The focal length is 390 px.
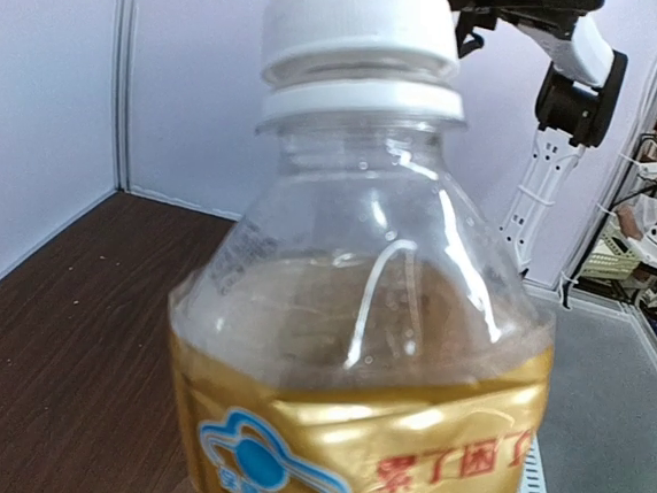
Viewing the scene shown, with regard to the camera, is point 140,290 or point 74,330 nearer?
point 74,330

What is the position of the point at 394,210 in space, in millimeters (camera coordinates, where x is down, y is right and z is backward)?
(-6, 10, -60)

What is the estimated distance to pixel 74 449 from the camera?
0.304m

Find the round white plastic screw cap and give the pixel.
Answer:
(360,28)

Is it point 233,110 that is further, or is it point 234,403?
point 233,110

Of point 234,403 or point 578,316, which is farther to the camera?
point 578,316

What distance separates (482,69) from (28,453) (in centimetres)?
83.0

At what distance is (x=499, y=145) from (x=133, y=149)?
0.755 metres

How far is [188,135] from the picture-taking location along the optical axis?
0.730m

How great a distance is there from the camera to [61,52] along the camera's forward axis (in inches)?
19.78

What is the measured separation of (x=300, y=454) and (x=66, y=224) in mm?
765

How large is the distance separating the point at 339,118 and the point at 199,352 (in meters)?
0.043

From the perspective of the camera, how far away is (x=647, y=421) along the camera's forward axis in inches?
17.70

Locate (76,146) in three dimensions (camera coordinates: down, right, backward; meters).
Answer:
(-0.196, -0.488, -0.624)

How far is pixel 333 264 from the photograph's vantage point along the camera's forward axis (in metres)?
0.057

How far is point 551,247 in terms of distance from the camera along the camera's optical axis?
699mm

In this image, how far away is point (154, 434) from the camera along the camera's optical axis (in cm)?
34.8

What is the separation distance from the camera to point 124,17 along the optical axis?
1.991ft
